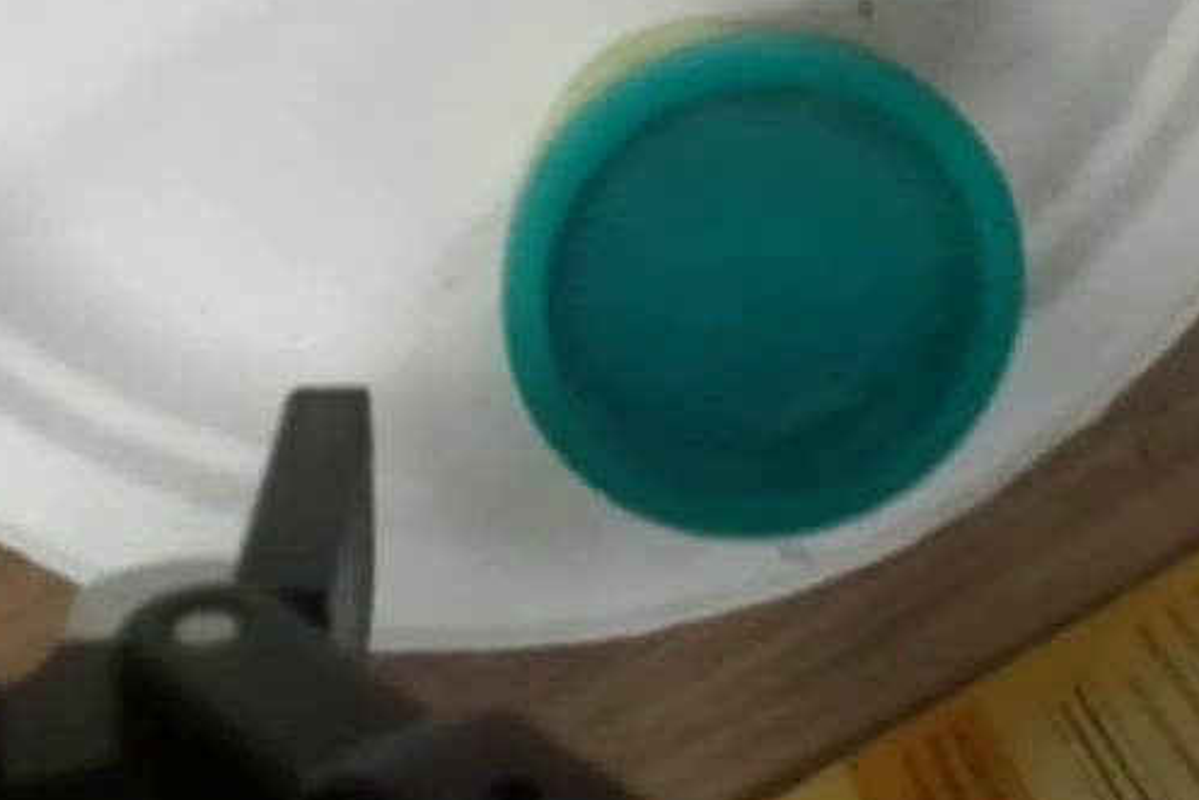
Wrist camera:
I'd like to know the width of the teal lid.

2.0 in

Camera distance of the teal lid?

6.8 in

